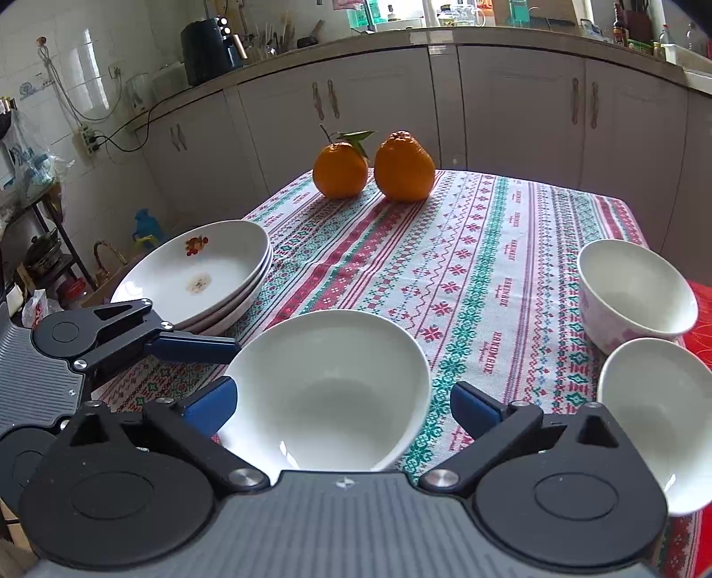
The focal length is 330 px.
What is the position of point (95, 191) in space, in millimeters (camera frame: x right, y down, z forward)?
(-1304, -595, 1300)

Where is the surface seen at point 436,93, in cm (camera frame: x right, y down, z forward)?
(27.7, -63.8, 82.4)

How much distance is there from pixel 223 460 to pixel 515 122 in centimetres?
105.8

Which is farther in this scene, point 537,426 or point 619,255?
point 619,255

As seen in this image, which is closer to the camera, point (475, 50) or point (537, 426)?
point (537, 426)

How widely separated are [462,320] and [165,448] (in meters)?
0.227

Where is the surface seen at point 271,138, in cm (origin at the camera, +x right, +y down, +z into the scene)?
(-28.7, -65.5, 116.4)

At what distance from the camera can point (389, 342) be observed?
162 mm

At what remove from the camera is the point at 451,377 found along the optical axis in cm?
21.2

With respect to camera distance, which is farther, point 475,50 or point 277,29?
point 277,29

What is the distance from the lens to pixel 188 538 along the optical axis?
3.7cm

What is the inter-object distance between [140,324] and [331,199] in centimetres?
35.7

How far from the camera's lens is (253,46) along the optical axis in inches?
49.49

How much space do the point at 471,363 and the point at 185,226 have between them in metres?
1.815

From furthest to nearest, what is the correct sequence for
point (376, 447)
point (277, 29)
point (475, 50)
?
1. point (277, 29)
2. point (475, 50)
3. point (376, 447)

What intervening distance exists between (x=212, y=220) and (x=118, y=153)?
2.305 feet

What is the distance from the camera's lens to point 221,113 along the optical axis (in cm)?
115.7

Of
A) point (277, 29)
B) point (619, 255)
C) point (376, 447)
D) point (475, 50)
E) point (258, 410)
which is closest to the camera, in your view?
point (376, 447)

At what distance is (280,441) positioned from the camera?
0.511 ft

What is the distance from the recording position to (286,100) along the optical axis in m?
1.026

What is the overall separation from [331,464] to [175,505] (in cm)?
11.3

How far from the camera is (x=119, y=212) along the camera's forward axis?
1449 mm

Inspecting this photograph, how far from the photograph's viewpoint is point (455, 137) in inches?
35.35
